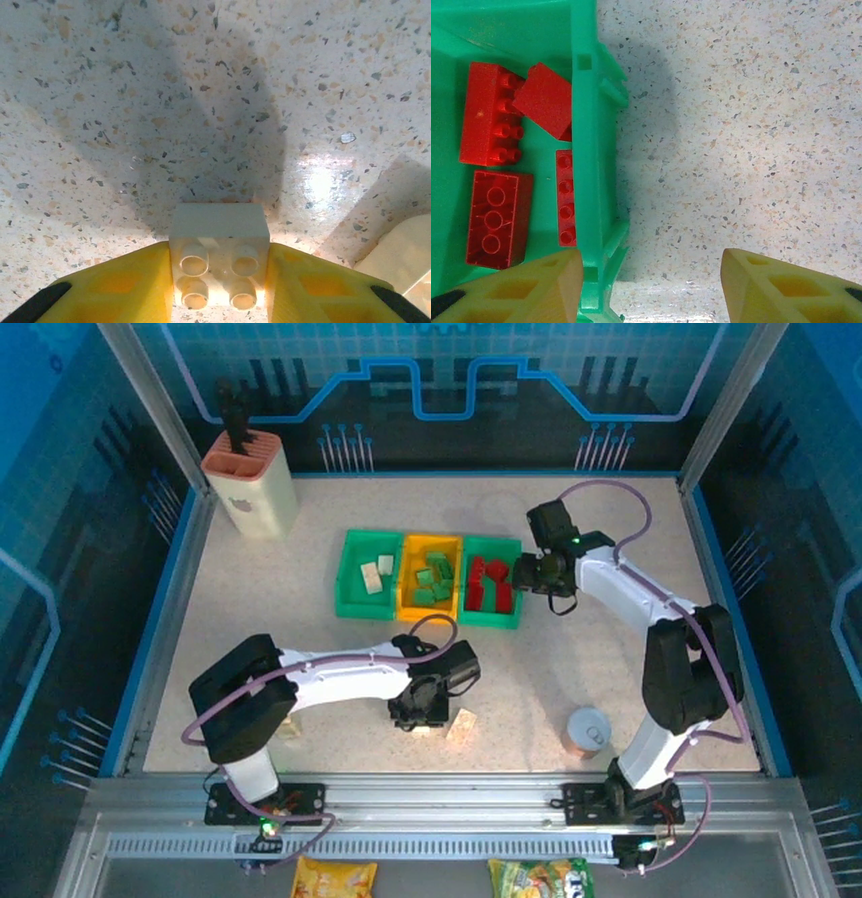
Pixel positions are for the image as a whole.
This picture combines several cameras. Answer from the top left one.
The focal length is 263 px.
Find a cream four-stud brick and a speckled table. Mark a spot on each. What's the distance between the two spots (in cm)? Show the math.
Cream four-stud brick: pixel (219, 232), depth ≈ 8.5 cm
Speckled table: pixel (134, 100), depth ≈ 8.4 cm
Gap across the image ≈ 5.0 cm
Depth gap = 8.5 - 8.4 = 0.1 cm
Distance = sqrt(gap across the image^2 + depth gap^2) = sqrt(5.0^2 + 0.1^2) = 5.0 cm
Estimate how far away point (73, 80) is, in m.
0.081
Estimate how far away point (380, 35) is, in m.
0.075
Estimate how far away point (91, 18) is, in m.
0.074
